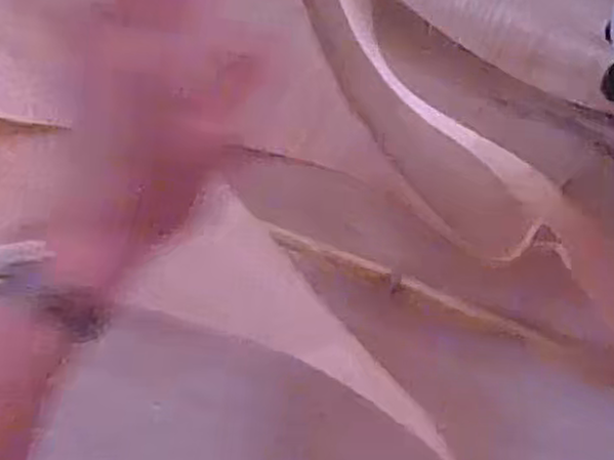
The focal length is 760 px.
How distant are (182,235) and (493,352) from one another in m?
0.201

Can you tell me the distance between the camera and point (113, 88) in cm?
42.7

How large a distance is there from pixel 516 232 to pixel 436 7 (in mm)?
146

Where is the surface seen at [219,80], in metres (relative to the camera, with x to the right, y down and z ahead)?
(-0.047, -0.085, 0.441)

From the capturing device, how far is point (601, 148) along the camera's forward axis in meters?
0.443

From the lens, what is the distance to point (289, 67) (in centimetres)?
44.9

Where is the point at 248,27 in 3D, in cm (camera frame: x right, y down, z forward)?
(-3.2, -11.7, 44.1)

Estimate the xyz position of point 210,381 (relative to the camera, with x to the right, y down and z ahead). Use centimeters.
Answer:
(-5.1, 8.6, 47.7)

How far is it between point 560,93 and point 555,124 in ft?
0.064

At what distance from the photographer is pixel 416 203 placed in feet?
1.529

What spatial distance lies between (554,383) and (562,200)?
11.8 cm

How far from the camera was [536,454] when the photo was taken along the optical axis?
491 mm

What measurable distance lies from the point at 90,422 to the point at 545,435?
271 millimetres

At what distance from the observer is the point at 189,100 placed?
439mm

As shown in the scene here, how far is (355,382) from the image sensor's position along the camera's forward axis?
0.448 meters

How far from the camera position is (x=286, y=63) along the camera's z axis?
449 mm

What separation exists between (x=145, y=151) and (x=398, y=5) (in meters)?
0.164

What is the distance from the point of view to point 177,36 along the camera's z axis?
0.430 m
